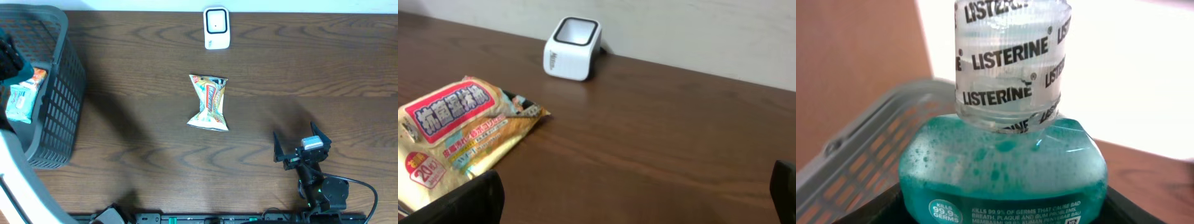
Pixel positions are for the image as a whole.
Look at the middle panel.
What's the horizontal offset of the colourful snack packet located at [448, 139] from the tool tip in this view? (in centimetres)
It's 18.3cm to the left.
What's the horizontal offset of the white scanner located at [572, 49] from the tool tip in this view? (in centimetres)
It's 10.5cm to the left.
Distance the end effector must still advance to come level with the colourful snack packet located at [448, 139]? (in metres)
Estimated 0.148m.
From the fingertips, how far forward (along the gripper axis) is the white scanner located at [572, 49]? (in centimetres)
It's 38.7cm.
